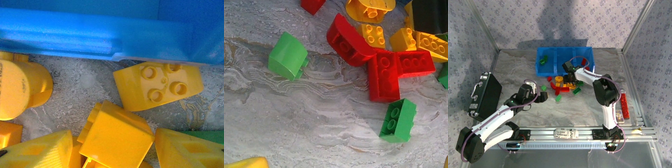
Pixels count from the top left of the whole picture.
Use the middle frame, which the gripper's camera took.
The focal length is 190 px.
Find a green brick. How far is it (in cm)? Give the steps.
Position in the image: (397, 120)
Endpoints: (392, 142), (406, 99)
Span in the image = √((406 - 392)² + (142 - 99)²) = 45 px
Actual span ≈ 5.4 cm
Depth = focal length × actual span / span in the image = 190 × 5.4 / 45 = 22.8 cm
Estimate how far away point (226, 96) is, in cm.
17.4
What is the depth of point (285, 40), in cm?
17.9
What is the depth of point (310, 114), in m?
0.203
